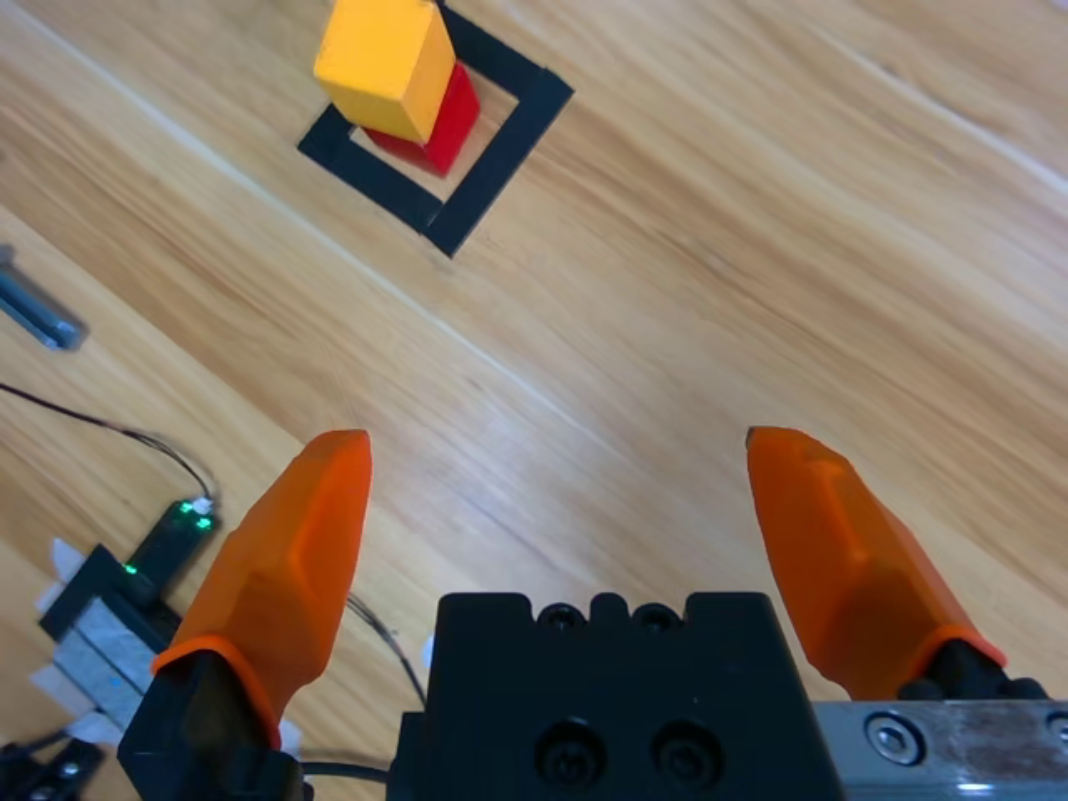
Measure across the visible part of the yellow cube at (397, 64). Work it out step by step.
True size ≈ 5.0 cm
Endpoints: (323, 43), (448, 79)
Size in pixels = √((448 - 323)² + (79 - 43)²) = 130 px
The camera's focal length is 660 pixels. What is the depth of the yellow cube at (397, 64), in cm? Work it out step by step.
Depth = focal length × true size / size in pixels = 660 × 5.0 / 130 = 25.4 cm
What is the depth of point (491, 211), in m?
0.322
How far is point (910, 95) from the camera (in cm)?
30.1
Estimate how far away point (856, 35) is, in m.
0.304
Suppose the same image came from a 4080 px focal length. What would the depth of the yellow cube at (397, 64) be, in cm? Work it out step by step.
Depth = focal length × true size / size in pixels = 4080 × 5.0 / 130 = 156.9 cm
